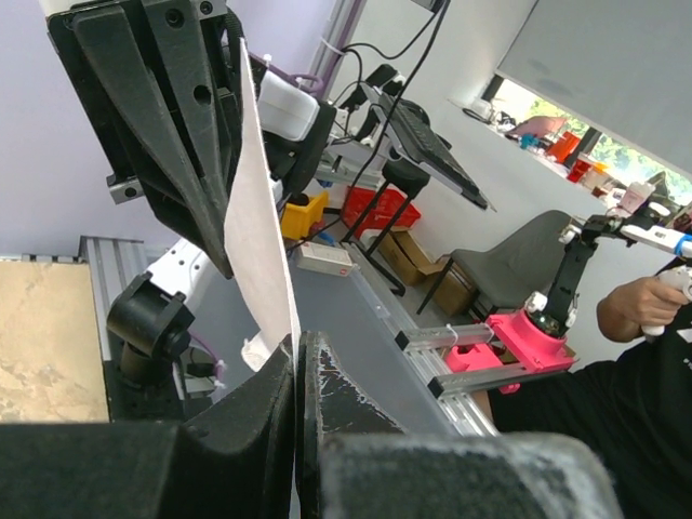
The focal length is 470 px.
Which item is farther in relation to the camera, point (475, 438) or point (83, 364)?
point (83, 364)

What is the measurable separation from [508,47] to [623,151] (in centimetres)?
99.7

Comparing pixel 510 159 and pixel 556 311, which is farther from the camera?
pixel 510 159

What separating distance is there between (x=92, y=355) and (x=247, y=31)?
496 millimetres

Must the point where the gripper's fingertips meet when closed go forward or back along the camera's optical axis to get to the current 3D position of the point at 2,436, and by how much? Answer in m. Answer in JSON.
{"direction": "back", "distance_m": 0.115}

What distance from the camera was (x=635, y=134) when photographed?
2417mm

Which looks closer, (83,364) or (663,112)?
(83,364)

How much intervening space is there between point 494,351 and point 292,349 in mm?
968

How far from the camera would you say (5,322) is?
57.5 centimetres

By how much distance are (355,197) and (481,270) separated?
38.48 inches

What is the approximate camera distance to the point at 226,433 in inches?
2.89

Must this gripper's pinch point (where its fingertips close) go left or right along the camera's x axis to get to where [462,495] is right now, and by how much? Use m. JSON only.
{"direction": "right", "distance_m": 0.020}

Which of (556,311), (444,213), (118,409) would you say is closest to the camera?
(118,409)

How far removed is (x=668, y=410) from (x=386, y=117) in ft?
2.50

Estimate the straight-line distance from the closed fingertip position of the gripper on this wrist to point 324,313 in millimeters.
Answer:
717

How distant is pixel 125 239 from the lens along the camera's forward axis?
79.9 centimetres

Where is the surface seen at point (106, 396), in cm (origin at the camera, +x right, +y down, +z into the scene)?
(-29.4, 16.7, 55.5)

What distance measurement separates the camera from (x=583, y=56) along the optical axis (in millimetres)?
2620

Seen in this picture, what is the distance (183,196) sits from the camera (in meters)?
0.20

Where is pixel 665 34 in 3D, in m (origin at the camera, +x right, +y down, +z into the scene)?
(1.580, -1.116, 2.335)

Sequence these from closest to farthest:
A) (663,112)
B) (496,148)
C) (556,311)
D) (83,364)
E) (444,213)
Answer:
(83,364) < (556,311) < (663,112) < (496,148) < (444,213)

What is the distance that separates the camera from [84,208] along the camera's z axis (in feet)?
2.39

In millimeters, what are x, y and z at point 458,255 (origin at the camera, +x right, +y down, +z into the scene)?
(577, -19, 2405)

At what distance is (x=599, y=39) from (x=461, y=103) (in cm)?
81.9

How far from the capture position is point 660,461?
0.89m

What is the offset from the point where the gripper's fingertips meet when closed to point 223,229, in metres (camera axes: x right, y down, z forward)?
(-0.042, -0.039, 0.055)

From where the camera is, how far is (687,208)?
200.5 centimetres
